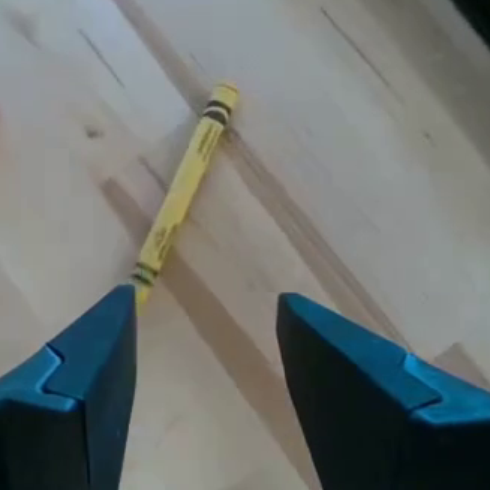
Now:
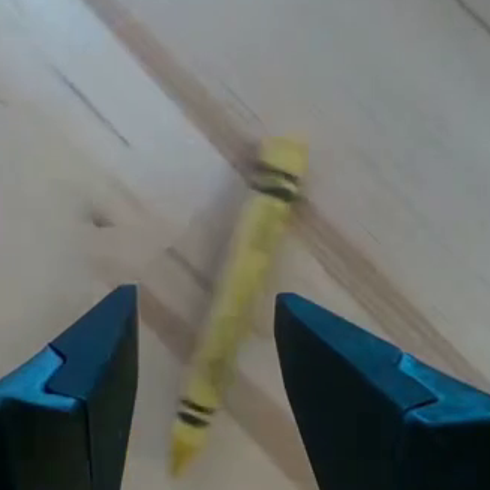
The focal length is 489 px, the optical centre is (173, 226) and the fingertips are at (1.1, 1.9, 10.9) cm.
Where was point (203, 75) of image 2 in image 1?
[177, 46]
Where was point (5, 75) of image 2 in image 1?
[46, 30]
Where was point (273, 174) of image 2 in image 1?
[216, 106]
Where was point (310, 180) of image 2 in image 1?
[238, 116]
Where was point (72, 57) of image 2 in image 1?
[94, 25]
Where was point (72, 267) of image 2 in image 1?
[68, 164]
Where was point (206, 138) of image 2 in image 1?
[174, 85]
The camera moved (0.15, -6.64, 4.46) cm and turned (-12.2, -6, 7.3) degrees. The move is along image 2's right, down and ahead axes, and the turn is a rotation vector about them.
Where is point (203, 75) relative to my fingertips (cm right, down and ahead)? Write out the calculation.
Same point in image 1: (177, 46)
Lens distortion: small
Without the rotation = (177, 46) rotated by (12.2, 6, -7.3) degrees = (199, -88)
Disparity in y = -88 - 75 = -163 px
Pixels from centre = -88 - 226 = -314 px
Depth = (focal length * move down - pixels from centre * move ahead) / disparity = (489 * (-6.64) - (-314) * 4.46) / (-163) = (-3246.96 - (-1400.44)) / (-163) = -1846.52 / (-163) = 11.3 cm
Right of the camera = (x - centre x) * depth / focal length = (203 - 173) * 11.3 / 489 = 0.7 cm
Down from the camera = (y - centre y) * depth / focal length = (75 - 226) * 11.3 / 489 = -3.5 cm
Offset = (right, down, depth) - fingertips = (0.7, -3.5, 11.3) - (1.1, 1.9, 10.9) = (-0.4, -5.4, 0.4) cm
Would the fingertips close on that exact spot? no
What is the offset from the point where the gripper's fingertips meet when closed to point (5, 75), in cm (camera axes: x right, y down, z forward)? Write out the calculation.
Same point in image 1: (46, 30)
Lens distortion: small
Without the rotation = (46, 30) rotated by (12.2, 6, -7.3) degrees = (56, -80)
Disparity in y = -80 - 75 = -155 px
Pixels from centre = -80 - 226 = -306 px
Depth = (focal length * move down - pixels from centre * move ahead) / disparity = (489 * (-6.64) - (-306) * 4.46) / (-155) = (-3246.96 - (-1364.76)) / (-155) = -1882.2 / (-155) = 12.1 cm
Right of the camera = (x - centre x) * depth / focal length = (5 - 173) * 12.1 / 489 = -4.2 cm
Down from the camera = (y - centre y) * depth / focal length = (75 - 226) * 12.1 / 489 = -3.7 cm
Offset = (right, down, depth) - fingertips = (-4.2, -3.7, 12.1) - (1.1, 1.9, 10.9) = (-5.3, -5.6, 1.2) cm
Would the fingertips close on that exact spot? no
